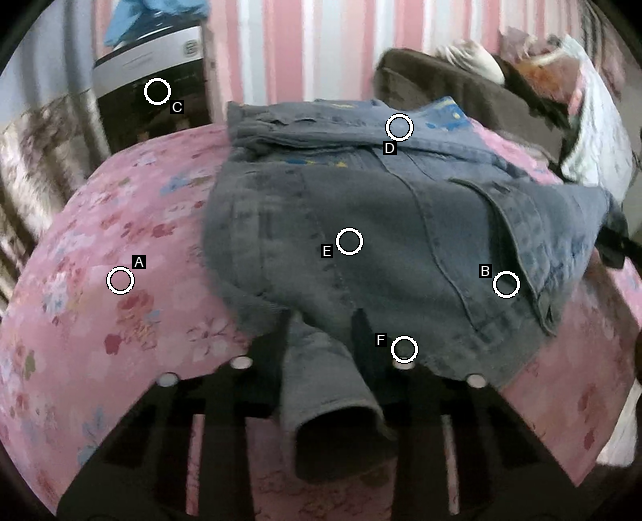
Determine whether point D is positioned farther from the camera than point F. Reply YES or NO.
YES

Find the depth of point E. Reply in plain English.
Looks like 158 millimetres.

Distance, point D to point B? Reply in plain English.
roughly 292 millimetres

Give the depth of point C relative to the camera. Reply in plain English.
I'd estimate 445 millimetres.

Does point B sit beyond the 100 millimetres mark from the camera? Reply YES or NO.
YES

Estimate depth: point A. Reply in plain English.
Looks like 160 millimetres.

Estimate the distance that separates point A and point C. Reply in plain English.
I get 624 millimetres.

